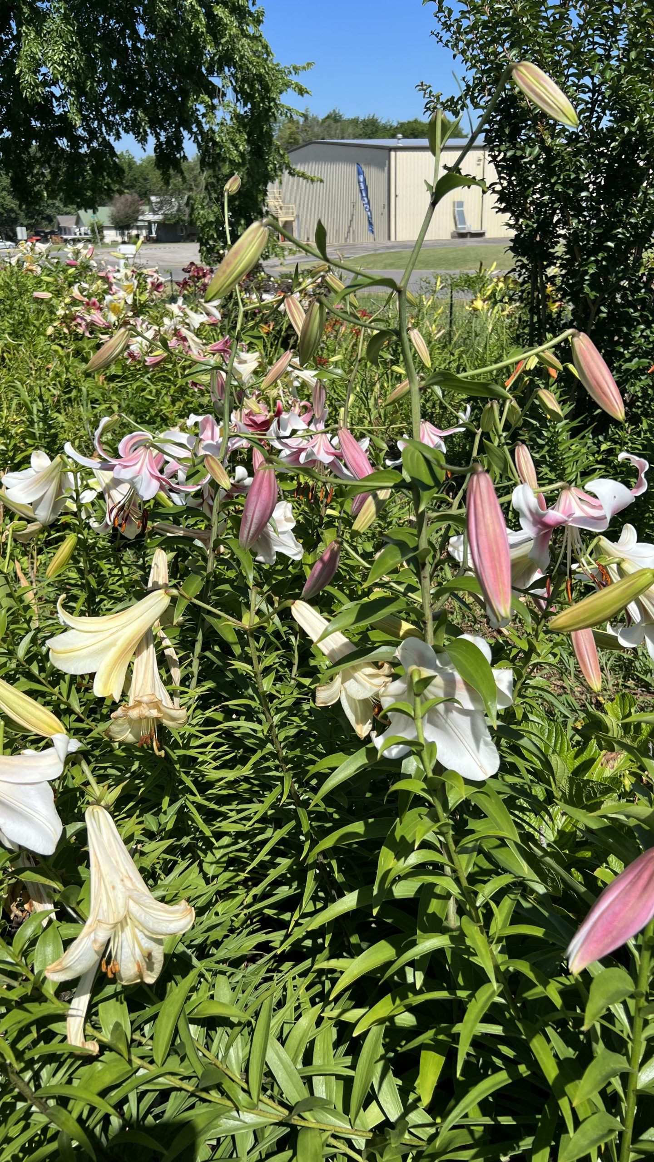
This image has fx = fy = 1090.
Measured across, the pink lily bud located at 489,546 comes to 0.03 meters.
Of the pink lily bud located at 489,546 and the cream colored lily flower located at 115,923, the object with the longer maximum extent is the cream colored lily flower.
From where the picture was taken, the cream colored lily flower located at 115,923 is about 0.78 meters away.
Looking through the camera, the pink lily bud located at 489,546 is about 0.77 meters away.
